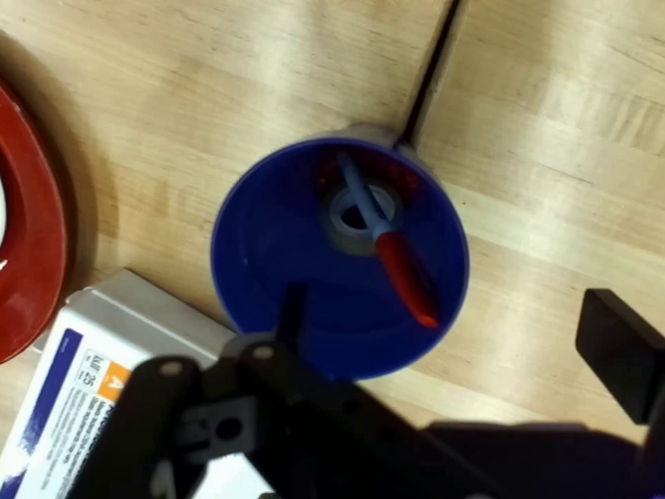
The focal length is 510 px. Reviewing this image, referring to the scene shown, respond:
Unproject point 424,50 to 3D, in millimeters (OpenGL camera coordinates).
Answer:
(51, 111, -281)

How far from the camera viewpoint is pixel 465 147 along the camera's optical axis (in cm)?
29.6

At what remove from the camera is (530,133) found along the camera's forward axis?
287 millimetres

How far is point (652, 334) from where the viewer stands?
0.125 m

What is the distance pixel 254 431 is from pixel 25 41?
1.002 ft

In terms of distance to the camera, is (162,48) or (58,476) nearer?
(162,48)

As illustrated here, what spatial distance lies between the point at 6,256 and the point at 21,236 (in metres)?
0.021

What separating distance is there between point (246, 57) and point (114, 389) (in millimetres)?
211

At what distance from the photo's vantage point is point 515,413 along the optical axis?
0.355 m

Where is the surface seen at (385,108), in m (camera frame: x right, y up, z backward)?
(0.031, 0.082, -0.295)

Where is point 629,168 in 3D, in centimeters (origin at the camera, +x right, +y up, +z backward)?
(17.0, 4.7, -28.5)

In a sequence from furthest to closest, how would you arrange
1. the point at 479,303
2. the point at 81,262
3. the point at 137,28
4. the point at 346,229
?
the point at 81,262 → the point at 479,303 → the point at 137,28 → the point at 346,229

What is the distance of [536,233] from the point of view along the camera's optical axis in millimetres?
307

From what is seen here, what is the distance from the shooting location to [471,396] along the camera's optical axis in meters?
0.355

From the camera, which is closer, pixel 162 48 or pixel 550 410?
pixel 162 48

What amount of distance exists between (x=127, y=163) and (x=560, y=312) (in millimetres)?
294

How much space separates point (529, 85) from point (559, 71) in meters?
0.017

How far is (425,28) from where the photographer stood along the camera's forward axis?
27.7cm

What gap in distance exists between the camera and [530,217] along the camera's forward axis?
304 mm

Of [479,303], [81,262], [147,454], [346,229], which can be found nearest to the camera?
[147,454]

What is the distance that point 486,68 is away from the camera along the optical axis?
0.279 m

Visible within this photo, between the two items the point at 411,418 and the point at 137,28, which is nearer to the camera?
the point at 137,28

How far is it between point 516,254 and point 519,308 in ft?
0.127
